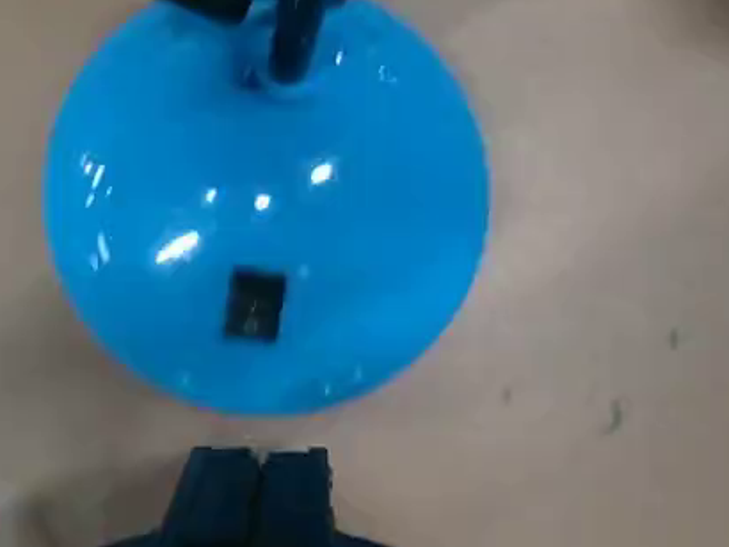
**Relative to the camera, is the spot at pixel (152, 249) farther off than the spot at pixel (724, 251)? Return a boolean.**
false

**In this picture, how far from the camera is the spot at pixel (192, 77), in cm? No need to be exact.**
21

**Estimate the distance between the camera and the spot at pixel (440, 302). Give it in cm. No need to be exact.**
22

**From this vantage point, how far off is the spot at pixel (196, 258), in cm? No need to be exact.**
21

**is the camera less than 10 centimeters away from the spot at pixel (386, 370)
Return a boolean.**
false

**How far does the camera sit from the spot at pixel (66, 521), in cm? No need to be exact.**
20

